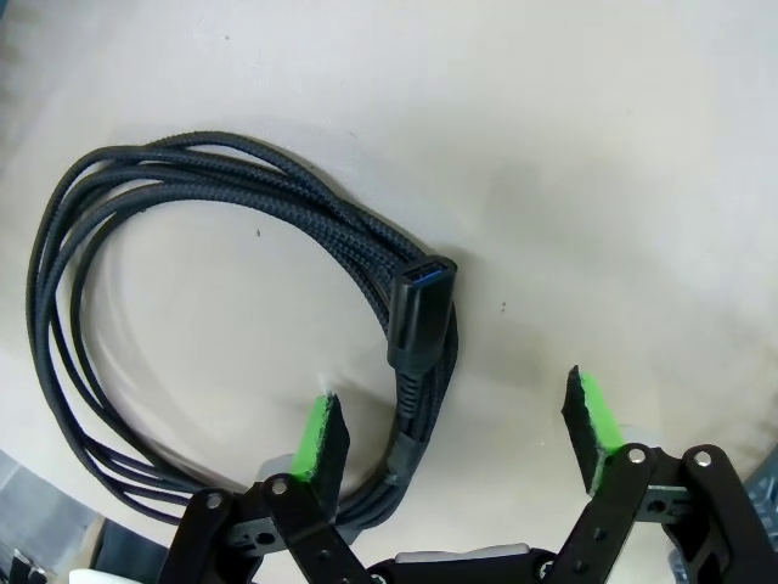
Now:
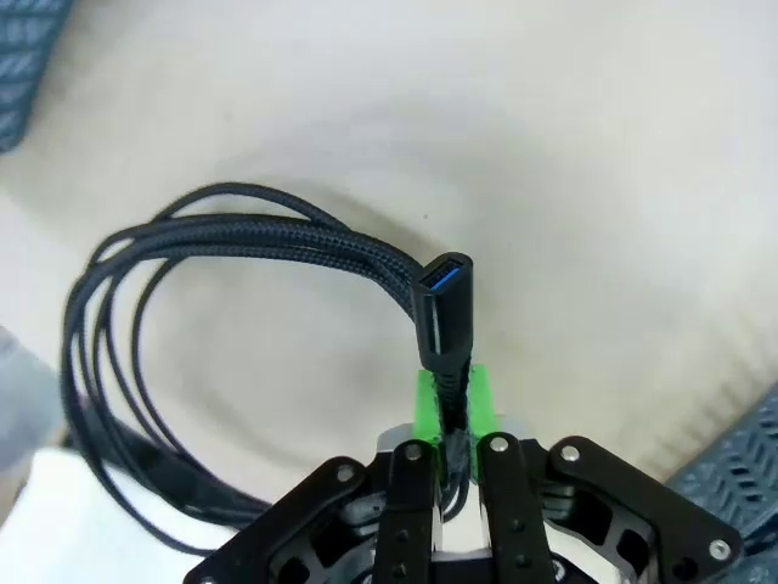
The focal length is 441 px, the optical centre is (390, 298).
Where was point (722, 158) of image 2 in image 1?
[745, 141]
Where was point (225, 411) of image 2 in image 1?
hidden
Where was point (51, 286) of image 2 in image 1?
[25, 405]
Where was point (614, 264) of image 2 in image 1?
[634, 299]
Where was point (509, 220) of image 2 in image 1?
[496, 274]
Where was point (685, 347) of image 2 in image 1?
[727, 369]
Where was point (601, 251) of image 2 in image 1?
[616, 287]
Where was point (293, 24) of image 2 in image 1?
[183, 87]
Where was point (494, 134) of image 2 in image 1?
[455, 171]
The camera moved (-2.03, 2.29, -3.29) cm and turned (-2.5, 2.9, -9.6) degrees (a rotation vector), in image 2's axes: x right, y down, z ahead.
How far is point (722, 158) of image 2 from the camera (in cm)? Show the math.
Match in image 1: (745, 141)
Lens distortion: too large to triangulate
Depth by eye: about 14.9 cm
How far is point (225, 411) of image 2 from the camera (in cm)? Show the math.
Match in image 1: hidden, so can't triangulate
Depth by eye: about 23.0 cm
